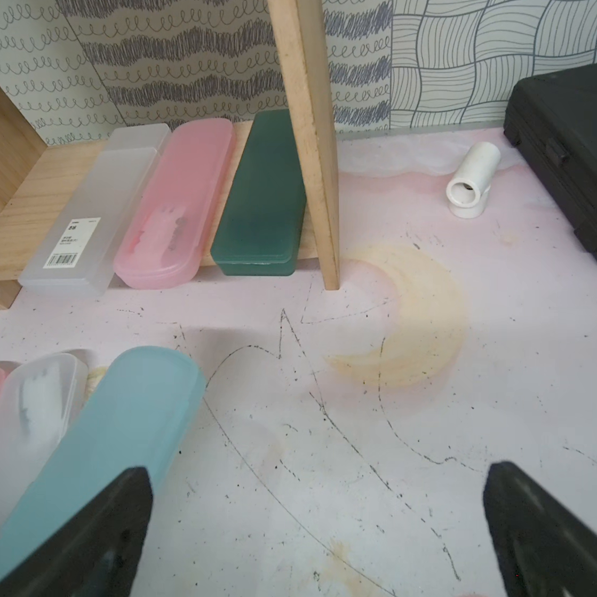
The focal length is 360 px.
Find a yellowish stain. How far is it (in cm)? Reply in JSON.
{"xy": [423, 342], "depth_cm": 32.2}
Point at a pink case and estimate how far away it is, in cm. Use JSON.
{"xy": [157, 260], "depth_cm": 31.0}
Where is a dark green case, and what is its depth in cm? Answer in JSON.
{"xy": [256, 242], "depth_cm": 29.7}
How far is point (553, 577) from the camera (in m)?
0.065
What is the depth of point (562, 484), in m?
0.248
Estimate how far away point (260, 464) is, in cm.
28.4
